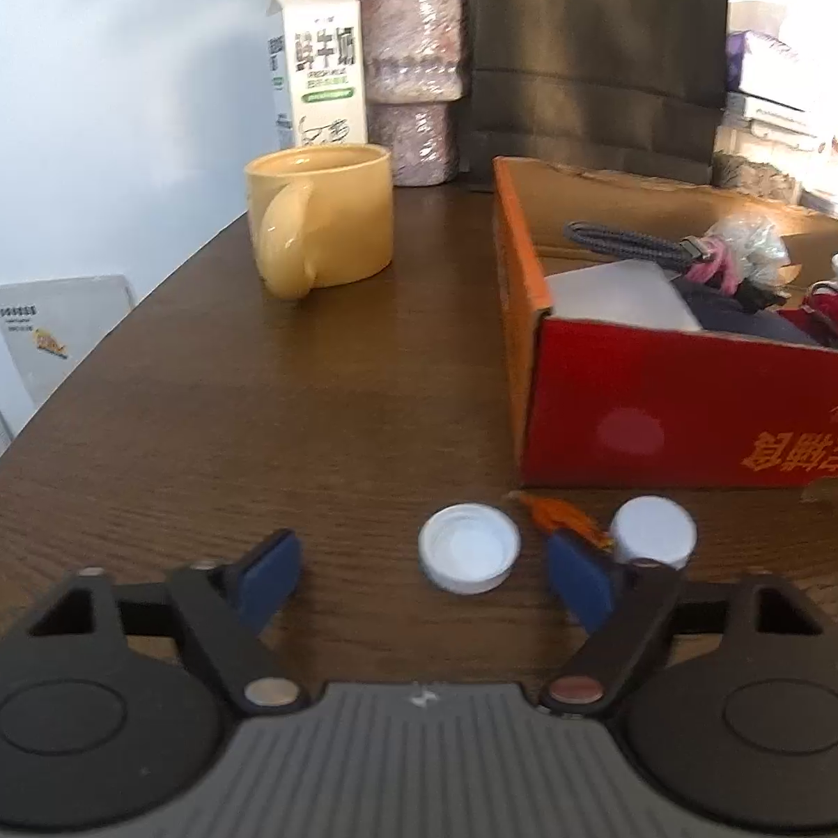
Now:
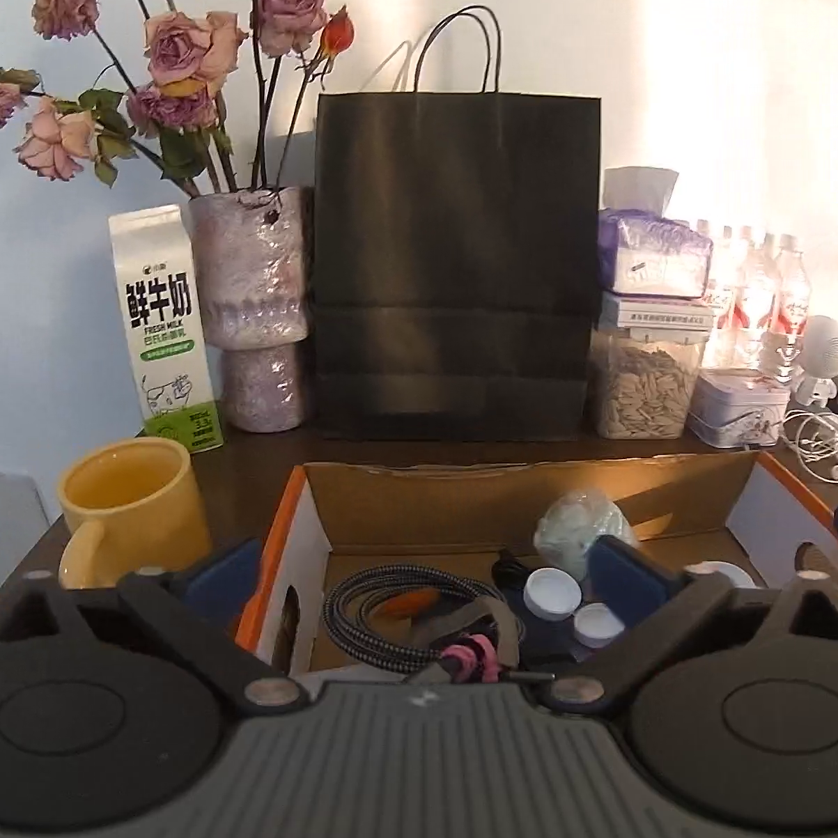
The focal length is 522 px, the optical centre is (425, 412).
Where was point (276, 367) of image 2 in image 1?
[425, 126]
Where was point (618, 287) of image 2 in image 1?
[743, 86]
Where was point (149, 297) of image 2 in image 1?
[316, 45]
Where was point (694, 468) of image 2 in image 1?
[818, 226]
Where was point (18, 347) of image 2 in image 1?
[124, 140]
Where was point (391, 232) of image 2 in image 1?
[547, 14]
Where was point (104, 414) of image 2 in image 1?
[218, 196]
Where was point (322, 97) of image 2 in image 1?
out of view
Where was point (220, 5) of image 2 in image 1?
out of view
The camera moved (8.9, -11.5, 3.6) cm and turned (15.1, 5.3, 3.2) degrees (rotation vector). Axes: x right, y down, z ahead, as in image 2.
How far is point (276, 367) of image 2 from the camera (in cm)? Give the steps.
Same point in image 1: (425, 126)
Lens distortion: too large to triangulate
Estimated depth ~ 49.4 cm
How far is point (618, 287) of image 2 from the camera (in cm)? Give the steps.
Same point in image 1: (743, 86)
Lens distortion: too large to triangulate
Estimated depth ~ 42.0 cm
